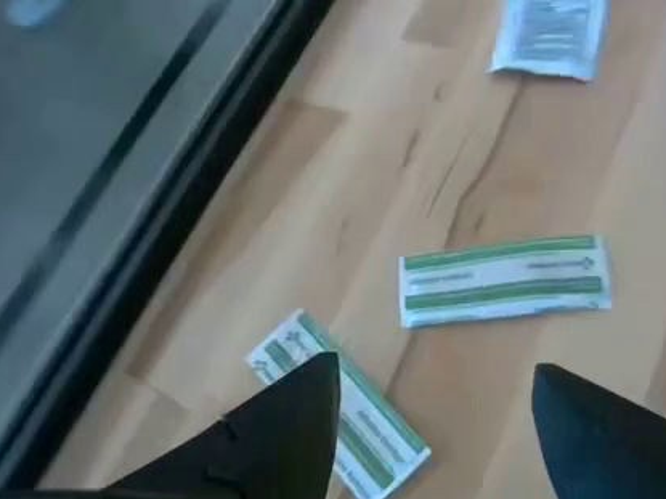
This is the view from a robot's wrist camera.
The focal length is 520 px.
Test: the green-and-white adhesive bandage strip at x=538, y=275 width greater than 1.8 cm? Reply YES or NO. YES.
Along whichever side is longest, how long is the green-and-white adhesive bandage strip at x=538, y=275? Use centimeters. 8.9 cm.
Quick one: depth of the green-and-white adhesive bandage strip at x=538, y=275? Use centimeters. Depth: 22.3 cm.
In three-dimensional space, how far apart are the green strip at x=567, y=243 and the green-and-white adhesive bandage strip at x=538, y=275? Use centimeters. That's roughly 2.0 cm.
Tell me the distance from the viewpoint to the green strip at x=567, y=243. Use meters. Its depth is about 0.226 m.
